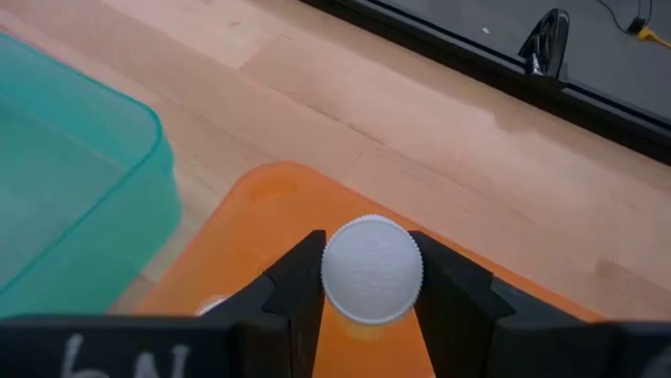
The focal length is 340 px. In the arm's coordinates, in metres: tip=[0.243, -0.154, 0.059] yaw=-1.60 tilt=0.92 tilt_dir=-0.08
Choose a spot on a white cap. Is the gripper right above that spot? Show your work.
White cap: pixel (373, 261)
Where the gripper would land: (366, 247)
Error right in the image ≈ -0.003 m
Error up in the image ≈ -0.013 m
Image right, in the arm's axes = (cos(yaw), sin(yaw)) = (cos(-1.60), sin(-1.60)) = (-0.029, -1.000)
Image up, in the arm's axes = (-sin(yaw), cos(yaw)) = (1.000, -0.029)
Move = error right * image right + error up * image up = -0.003 * (-0.029, -1.000) + (-0.013) * (1.000, -0.029) = (-0.013, 0.003) m
New position = tip + move = (0.243, -0.154) + (-0.013, 0.003) = (0.230, -0.151) m
Length of the move = sqrt((-0.013)^2 + 0.003^2) = 0.013 m
Lined up (within 0.02 m)? 0.013 < 0.02, so yes
